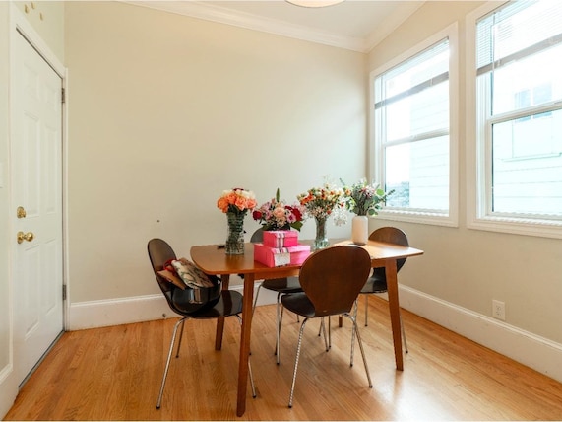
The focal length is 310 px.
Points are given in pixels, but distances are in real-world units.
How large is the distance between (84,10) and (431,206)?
3464 millimetres

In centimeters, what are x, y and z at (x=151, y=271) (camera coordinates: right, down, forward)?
(-117, 55, 289)

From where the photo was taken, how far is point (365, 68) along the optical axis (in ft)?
12.1

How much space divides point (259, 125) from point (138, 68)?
3.87 feet

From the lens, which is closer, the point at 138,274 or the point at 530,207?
the point at 530,207

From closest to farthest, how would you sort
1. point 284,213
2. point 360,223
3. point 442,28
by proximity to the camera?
point 284,213 → point 360,223 → point 442,28

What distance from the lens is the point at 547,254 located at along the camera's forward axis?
76.3 inches

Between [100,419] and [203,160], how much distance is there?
6.89 ft

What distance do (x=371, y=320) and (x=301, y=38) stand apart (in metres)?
2.95

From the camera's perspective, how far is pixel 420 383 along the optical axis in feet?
6.14

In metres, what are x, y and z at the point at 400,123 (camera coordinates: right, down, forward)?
(1.28, -0.94, 3.33)

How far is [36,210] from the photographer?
2144 mm

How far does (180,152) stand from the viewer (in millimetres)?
2963

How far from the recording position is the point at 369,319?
283 centimetres

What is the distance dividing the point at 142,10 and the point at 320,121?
1952 mm

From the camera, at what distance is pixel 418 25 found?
2.94 metres

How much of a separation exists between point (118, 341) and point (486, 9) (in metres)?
3.76

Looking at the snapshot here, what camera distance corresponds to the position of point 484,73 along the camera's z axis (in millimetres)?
2347

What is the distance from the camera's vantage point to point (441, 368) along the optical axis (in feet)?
6.63

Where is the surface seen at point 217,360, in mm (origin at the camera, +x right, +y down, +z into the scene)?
(-437, 1024, 2174)

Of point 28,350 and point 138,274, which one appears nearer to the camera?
point 28,350

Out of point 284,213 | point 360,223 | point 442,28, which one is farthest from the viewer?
point 442,28
